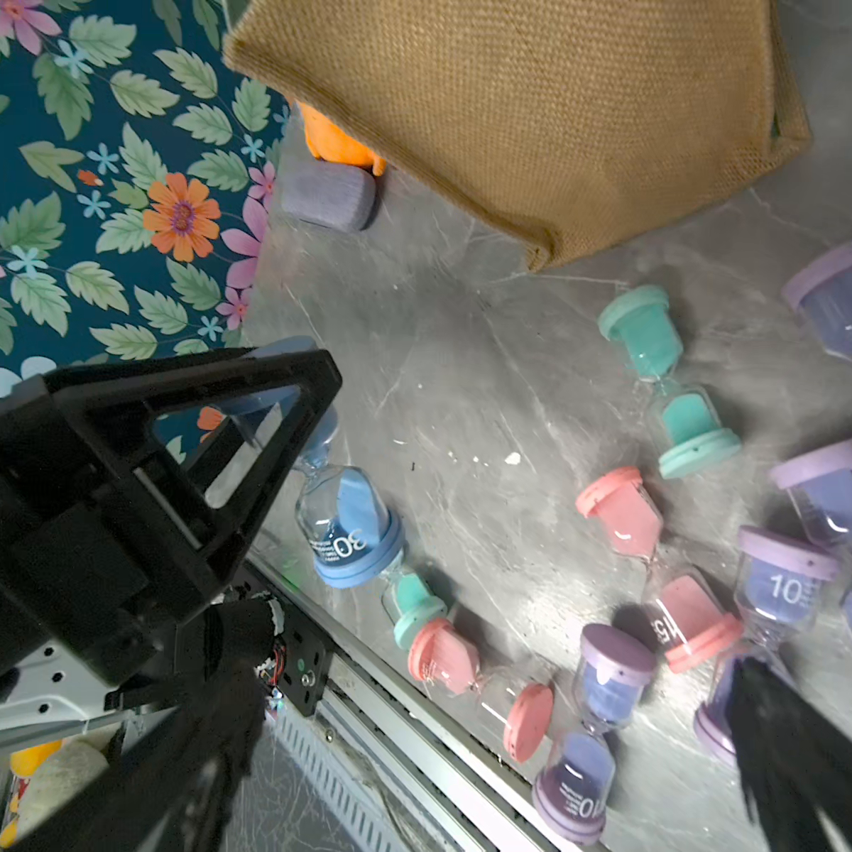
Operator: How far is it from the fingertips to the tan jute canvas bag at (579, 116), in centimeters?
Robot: 22.7 centimeters
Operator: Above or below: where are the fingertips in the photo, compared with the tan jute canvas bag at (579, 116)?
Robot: below
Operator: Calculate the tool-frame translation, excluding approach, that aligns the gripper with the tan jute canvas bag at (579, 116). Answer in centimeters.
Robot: right 4.5 centimeters / up 10.5 centimeters
